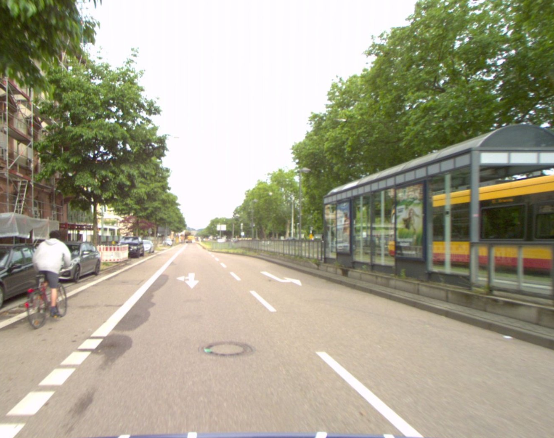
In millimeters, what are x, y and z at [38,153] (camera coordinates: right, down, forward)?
(-11870, -3316, 17096)

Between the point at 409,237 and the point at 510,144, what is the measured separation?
9.30 feet

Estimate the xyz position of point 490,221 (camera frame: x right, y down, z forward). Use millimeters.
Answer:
(8747, 220, 18977)

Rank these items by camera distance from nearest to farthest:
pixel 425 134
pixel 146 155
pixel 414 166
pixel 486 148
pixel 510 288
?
pixel 486 148, pixel 510 288, pixel 414 166, pixel 146 155, pixel 425 134

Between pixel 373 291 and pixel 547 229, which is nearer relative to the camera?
pixel 373 291

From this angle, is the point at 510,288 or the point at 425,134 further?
the point at 425,134

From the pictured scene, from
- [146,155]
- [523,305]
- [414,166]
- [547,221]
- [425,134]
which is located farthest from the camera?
[425,134]

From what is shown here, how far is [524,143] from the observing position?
28.0ft

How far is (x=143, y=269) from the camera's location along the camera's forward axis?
61.9 feet

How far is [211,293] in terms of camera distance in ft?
35.5

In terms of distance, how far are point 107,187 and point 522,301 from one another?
16789 mm

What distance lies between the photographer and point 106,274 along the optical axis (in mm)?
16723

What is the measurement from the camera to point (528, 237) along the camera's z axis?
14.7m

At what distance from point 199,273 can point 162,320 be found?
9667mm

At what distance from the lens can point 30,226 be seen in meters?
15.1

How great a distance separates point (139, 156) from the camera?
19.8 metres

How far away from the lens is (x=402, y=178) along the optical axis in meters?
10.7

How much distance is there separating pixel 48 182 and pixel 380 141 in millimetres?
24667

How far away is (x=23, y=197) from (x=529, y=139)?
2058 centimetres

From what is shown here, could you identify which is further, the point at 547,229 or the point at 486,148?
the point at 547,229

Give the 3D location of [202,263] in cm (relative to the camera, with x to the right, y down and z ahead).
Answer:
(-470, 270, 2251)

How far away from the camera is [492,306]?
7369mm

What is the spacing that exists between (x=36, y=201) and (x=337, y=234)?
56.3ft
